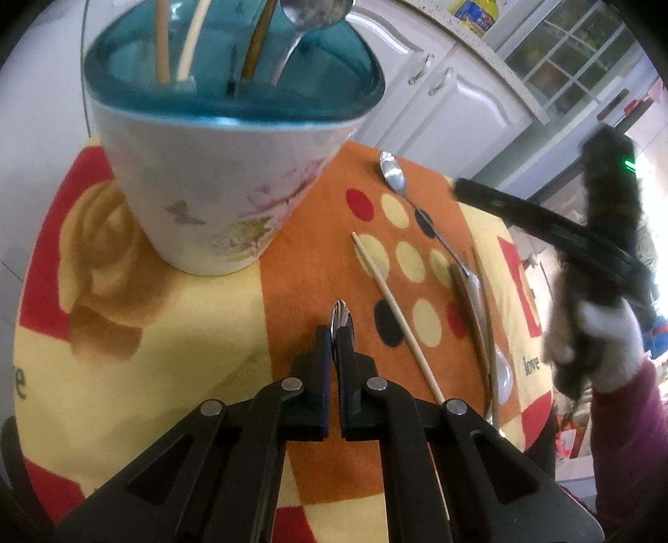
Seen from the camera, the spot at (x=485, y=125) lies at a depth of 0.620 meters.
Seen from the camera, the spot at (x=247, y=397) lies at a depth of 0.122 meters.
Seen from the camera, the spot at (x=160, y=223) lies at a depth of 0.085 meters.
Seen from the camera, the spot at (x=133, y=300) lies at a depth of 0.115 meters.
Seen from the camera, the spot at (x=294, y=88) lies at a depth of 0.111 meters.
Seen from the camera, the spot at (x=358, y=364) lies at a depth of 0.094 meters.
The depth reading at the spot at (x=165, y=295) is 0.126 meters.
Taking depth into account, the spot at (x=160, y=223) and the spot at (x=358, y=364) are 0.096 meters apart.
